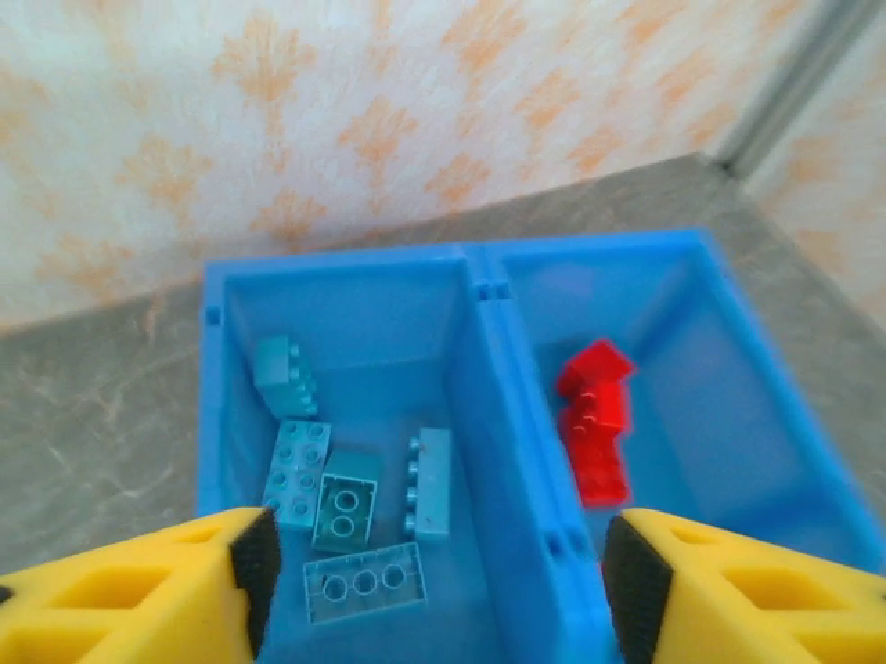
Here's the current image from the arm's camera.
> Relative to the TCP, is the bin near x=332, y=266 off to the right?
No
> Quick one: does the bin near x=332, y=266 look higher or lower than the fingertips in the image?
Higher
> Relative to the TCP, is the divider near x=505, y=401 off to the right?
Yes
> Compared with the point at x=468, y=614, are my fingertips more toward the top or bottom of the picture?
Top
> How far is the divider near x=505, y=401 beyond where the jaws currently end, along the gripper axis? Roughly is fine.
0.16 m
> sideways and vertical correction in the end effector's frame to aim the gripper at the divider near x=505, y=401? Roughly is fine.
0.03 m to the right, 0.07 m down
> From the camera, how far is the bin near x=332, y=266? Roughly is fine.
0.30 m
